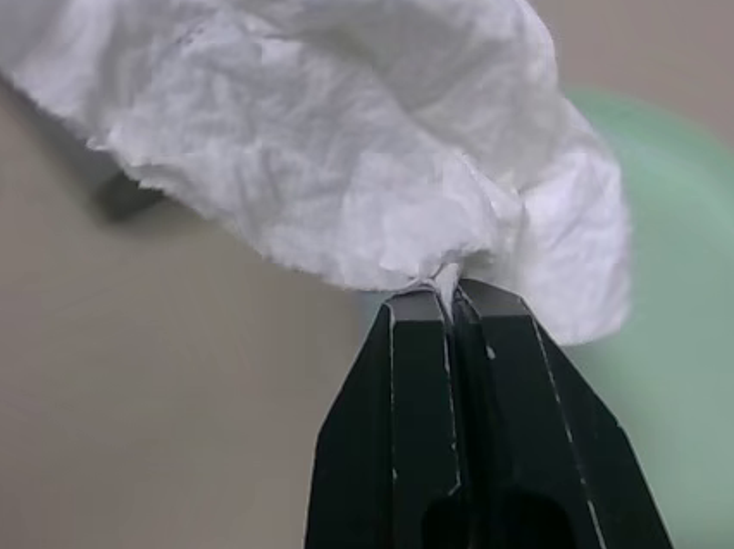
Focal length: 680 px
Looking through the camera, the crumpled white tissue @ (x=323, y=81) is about 10.1 cm away.
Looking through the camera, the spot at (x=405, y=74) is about 10.6 cm away.
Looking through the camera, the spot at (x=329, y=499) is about 6.3 cm away.
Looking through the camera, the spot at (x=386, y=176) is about 10.8 cm away.
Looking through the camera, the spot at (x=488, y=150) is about 11.4 cm away.
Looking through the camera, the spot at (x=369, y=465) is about 6.5 cm away.
